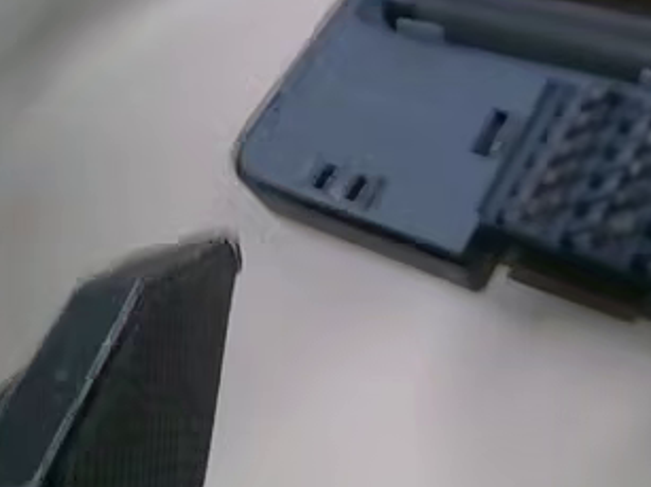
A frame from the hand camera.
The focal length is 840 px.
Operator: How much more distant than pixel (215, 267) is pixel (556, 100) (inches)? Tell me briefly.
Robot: Pixel (556, 100) is more remote from the camera than pixel (215, 267) by 3.9 inches.
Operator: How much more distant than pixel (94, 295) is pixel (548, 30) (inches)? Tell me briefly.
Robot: Pixel (548, 30) is more remote from the camera than pixel (94, 295) by 4.6 inches.
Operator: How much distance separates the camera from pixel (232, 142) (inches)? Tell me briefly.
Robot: In camera coordinates, pixel (232, 142) has a depth of 10.2 inches.
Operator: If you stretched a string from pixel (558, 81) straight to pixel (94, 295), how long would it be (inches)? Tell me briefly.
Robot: The distance separating pixel (558, 81) and pixel (94, 295) is roughly 5.8 inches.
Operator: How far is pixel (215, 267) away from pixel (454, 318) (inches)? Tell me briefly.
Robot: Measured in 3D, the distance from pixel (215, 267) to pixel (454, 318) is 4.4 inches.
